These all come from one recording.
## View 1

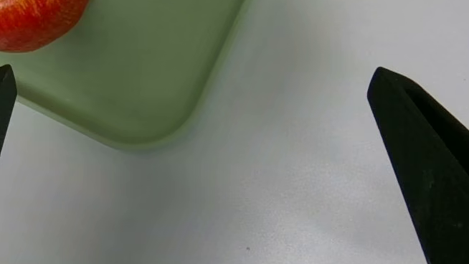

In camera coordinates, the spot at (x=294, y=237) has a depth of 22.8 cm.
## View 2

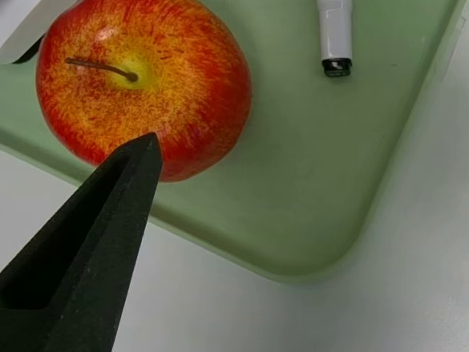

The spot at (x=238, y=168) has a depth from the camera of 24.7 cm.
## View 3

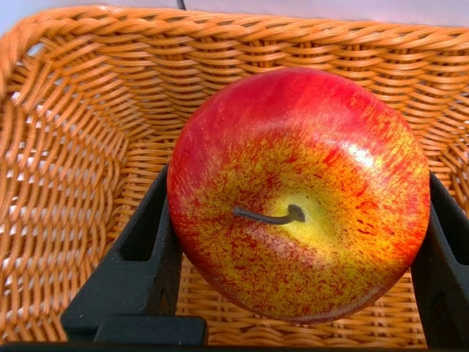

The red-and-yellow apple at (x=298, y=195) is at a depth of 7.5 cm.
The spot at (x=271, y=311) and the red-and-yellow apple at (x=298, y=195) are 3.3 cm apart.
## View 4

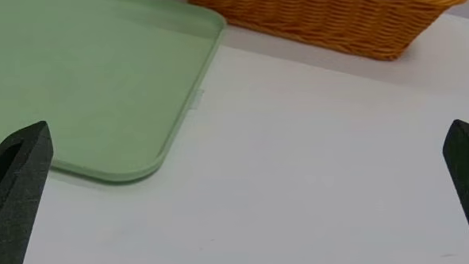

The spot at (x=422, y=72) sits 52.6 cm from the camera.
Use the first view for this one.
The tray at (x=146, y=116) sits 22.2 cm from the camera.
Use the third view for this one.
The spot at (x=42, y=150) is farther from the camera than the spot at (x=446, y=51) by 2.7 cm.
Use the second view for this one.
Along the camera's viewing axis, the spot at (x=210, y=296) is 24.9 cm out.
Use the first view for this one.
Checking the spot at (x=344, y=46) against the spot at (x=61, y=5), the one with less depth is the spot at (x=61, y=5).
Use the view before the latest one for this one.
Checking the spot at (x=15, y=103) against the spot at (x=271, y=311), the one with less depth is the spot at (x=271, y=311).
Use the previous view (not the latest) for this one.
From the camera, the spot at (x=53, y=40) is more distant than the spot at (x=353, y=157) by 9.6 cm.
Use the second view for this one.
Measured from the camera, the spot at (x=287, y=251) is 23.8 cm away.
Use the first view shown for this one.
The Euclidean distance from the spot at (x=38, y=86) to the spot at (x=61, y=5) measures 6.6 cm.
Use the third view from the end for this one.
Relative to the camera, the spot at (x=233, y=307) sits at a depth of 24.5 cm.
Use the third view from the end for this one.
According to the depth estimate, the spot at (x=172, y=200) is 25.7 cm from the camera.
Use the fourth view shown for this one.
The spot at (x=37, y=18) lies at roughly 49.2 cm from the camera.
